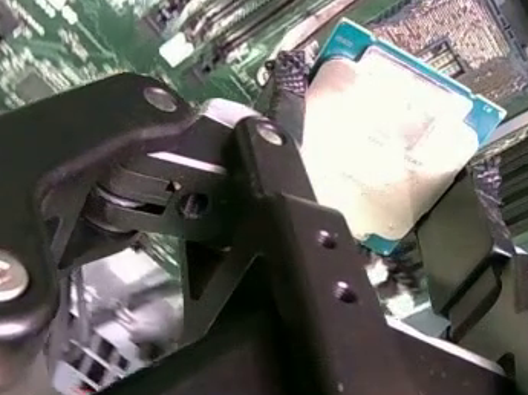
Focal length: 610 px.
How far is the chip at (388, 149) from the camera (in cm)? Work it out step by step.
Actual span ≈ 4.1 cm
Edges: (303, 98), (447, 185)
Apparent span = √((447 - 303)² + (185 - 98)²) = 168 px
Depth = focal length · actual span / apparent span = 610 · 4.1 / 168 = 14.9 cm
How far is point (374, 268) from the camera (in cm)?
23.9
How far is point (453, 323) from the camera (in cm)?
12.8
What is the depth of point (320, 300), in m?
0.07
